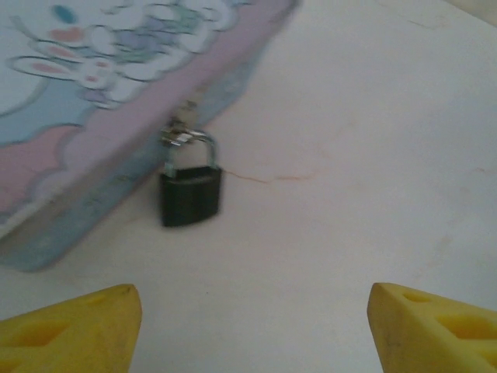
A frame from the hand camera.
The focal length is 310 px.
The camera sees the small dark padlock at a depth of 0.15 metres.
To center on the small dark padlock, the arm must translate left.
